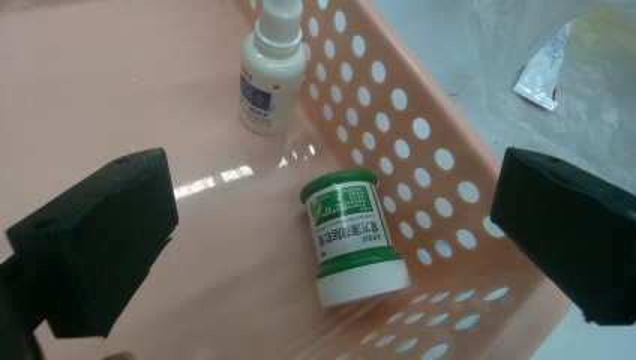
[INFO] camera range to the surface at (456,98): 23.7 centimeters
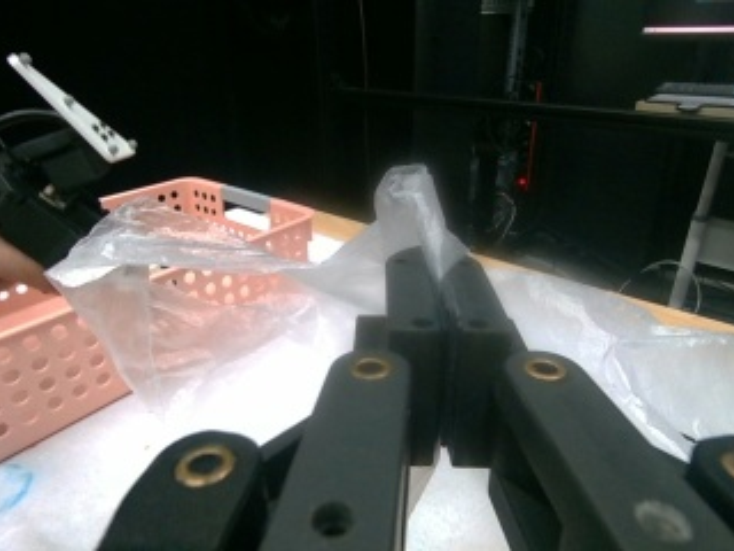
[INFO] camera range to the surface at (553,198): 194.2 centimeters
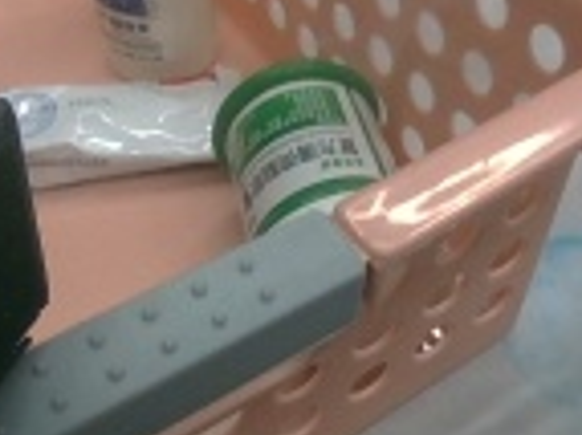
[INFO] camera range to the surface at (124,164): 22.3 centimeters
